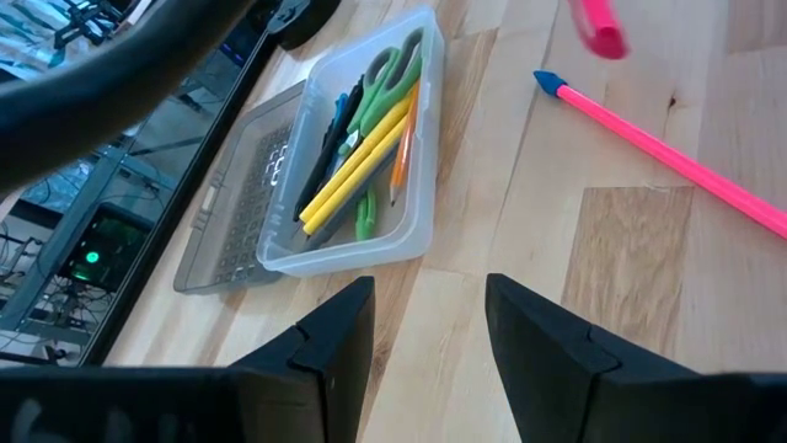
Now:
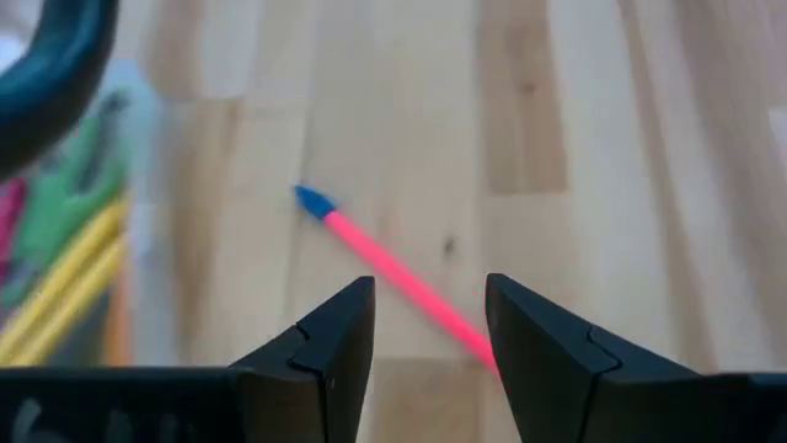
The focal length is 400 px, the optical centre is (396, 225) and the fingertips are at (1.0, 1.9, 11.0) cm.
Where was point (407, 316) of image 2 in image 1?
[625, 157]
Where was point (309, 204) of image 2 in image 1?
[544, 84]
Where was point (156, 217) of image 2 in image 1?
[434, 92]
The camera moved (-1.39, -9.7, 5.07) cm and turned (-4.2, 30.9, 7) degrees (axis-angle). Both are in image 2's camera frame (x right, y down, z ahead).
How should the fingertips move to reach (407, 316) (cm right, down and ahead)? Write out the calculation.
Match in image 1: (625, 157)
Lens distortion: small
With the camera's turn undone = (625, 157) rotated by (4.2, -30.9, -7) degrees = (380, 125)
Disparity in y = 125 - 316 = -191 px
Pixels from centre = 125 - 225 = -100 px
Depth = (focal length · move down - pixels from centre · move ahead) / disparity = (400 · (-9.7) - (-100) · 5.07) / (-191) = (-3880 - (-507)) / (-191) = -3373 / (-191) = 17.7 cm
Right of the camera = (x - centre x) · depth / focal length = (407 - 396) · 17.7 / 400 = 0.5 cm
Down from the camera = (y - centre y) · depth / focal length = (316 - 225) · 17.7 / 400 = 4.0 cm
From the fingertips = (right, down, depth) - fingertips = (0.5, 4.0, 17.7) - (1.0, 1.9, 11.0) = (-0.5, 2.1, 6.7) cm
Between the fingers? no
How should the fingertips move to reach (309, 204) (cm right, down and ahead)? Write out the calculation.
Match in image 1: (544, 84)
Lens distortion: small
With the camera's turn undone = (544, 84) rotated by (4.2, -30.9, -7) degrees = (303, 52)
Disparity in y = 52 - 204 = -152 px
Pixels from centre = 52 - 225 = -173 px
Depth = (focal length · move down - pixels from centre · move ahead) / disparity = (400 · (-9.7) - (-173) · 5.07) / (-152) = (-3880 - (-877.11)) / (-152) = -3002.89 / (-152) = 19.8 cm
Right of the camera = (x - centre x) · depth / focal length = (309 - 396) · 19.8 / 400 = -4.3 cm
Down from the camera = (y - centre y) · depth / focal length = (204 - 225) · 19.8 / 400 = -1.0 cm
From the fingertips = (right, down, depth) - fingertips = (-4.3, -1.0, 19.8) - (1.0, 1.9, 11.0) = (-5.3, -2.9, 8.8) cm
Between the fingers? no
